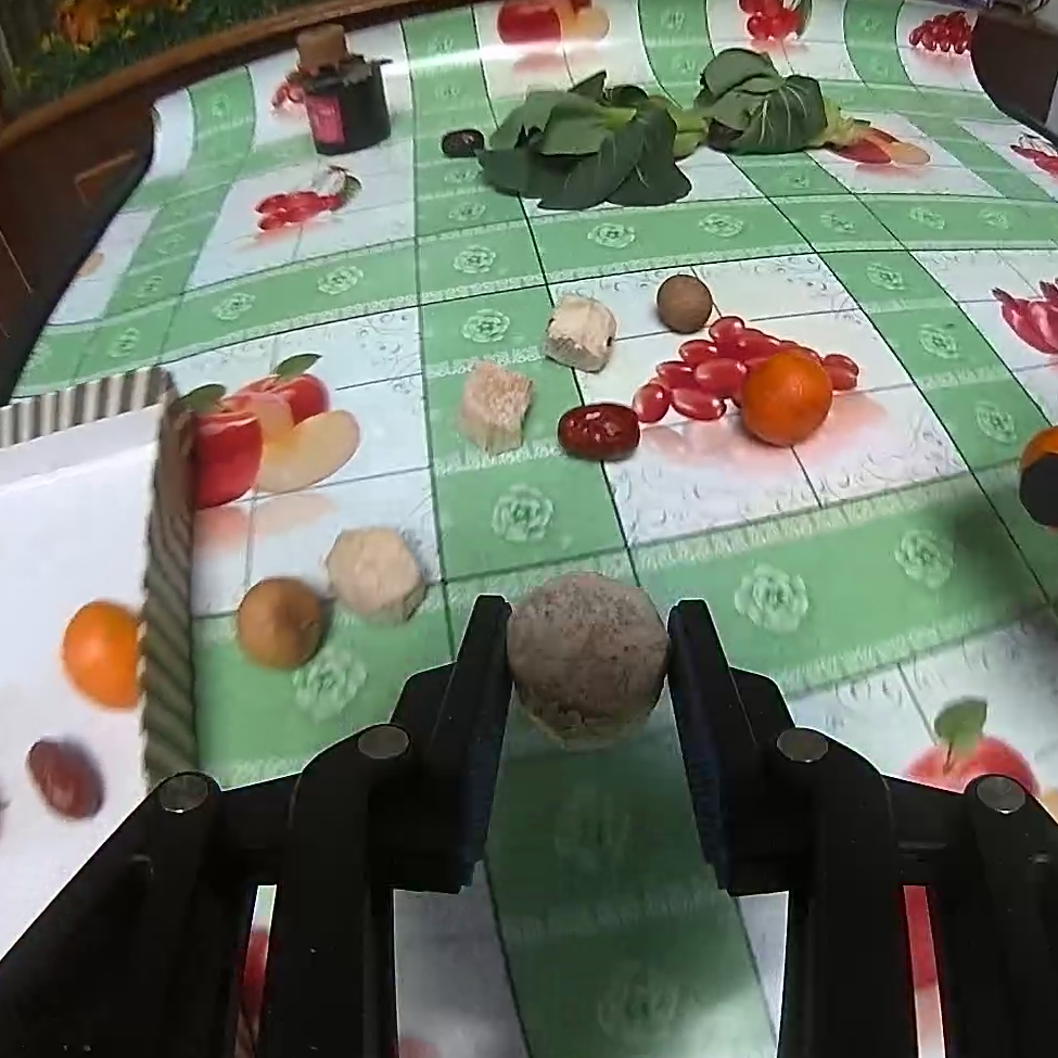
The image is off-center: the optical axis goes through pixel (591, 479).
(1) Locate the red date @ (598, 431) in 3D relative to the camera. Output x, y, z in m, where the axes are x right, y down, z forward.
Solution: 0.003, -0.010, 0.222
